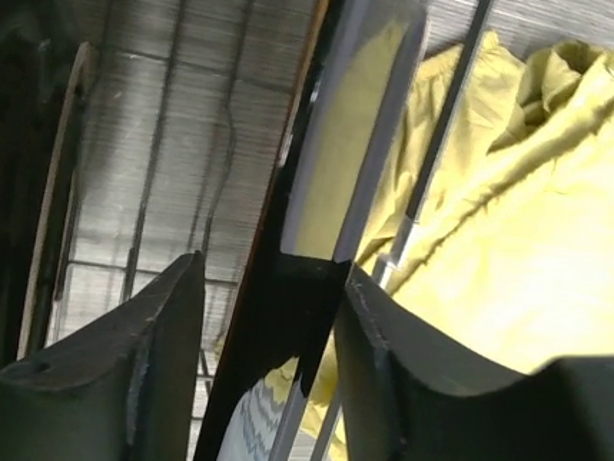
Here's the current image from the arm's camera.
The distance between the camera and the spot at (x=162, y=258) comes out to 0.310m.
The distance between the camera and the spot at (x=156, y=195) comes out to 0.295m.
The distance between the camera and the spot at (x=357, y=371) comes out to 0.101m.
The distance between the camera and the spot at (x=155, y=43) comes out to 0.263m.
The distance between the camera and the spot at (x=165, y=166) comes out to 0.290m.
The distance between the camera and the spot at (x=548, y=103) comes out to 0.299m.
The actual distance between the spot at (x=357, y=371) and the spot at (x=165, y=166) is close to 0.215m.
